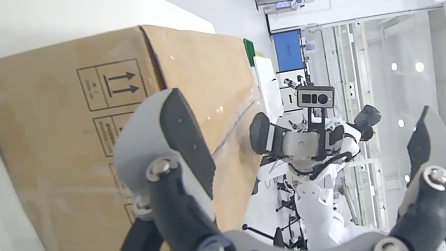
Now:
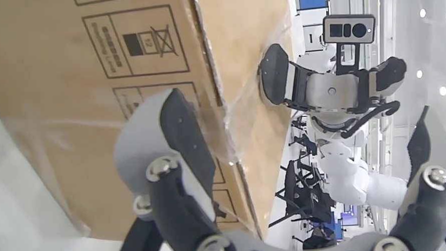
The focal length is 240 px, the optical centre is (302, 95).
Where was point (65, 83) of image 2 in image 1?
[74, 162]
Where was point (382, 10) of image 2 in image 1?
[357, 66]
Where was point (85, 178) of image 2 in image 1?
[78, 237]
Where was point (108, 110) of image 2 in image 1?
[103, 179]
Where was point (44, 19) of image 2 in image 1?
[65, 120]
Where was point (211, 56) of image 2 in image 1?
hidden
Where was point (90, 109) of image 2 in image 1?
[90, 180]
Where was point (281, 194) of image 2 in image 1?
out of view
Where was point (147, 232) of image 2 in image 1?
on the gripper
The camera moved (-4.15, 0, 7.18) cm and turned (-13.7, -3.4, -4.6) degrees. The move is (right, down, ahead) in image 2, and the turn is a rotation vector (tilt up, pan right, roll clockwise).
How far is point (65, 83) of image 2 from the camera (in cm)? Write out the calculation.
Match in image 1: (74, 162)
Lens distortion: too large to triangulate
Estimated depth ≈ 12.9 cm
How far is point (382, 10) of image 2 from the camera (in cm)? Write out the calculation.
Match in image 1: (357, 66)
Lens distortion: small
Without the rotation = (357, 66) rotated by (13.7, 3.4, 4.6) degrees = (381, 9)
Disparity in x = 381 - 382 = -1 px, too small to triangulate
Estimated depth ≈ 605.2 cm
